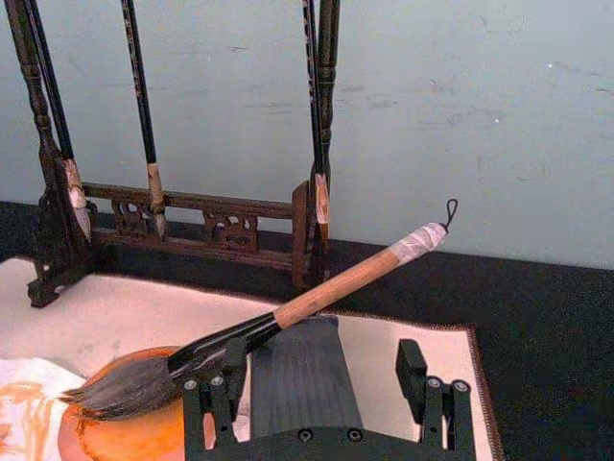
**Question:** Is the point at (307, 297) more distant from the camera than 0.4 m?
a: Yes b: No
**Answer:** b

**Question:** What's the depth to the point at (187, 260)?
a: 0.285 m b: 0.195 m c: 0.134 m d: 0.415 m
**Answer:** d

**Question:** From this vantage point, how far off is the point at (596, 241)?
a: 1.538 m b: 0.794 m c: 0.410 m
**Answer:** c

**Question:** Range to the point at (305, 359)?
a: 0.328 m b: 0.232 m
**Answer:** b

